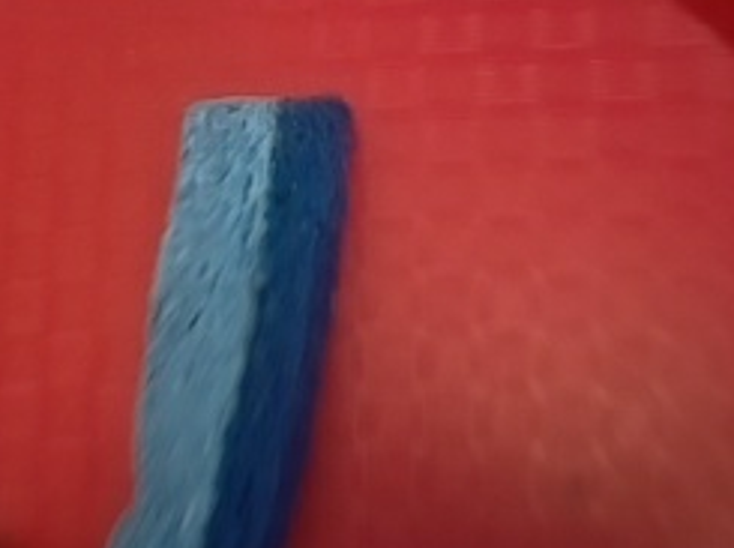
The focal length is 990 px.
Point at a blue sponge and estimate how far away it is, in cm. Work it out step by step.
Location: (238, 366)
Endpoints: (148, 347), (321, 380)
Apparent size = sqrt((321 - 148)^2 + (380 - 347)^2) = 176 px
Real size ≈ 3.0 cm
Depth = focal length * real size / apparent size = 990 * 3.0 / 176 = 16.9 cm
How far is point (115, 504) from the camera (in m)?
0.174
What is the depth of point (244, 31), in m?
0.177
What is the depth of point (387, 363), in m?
0.167
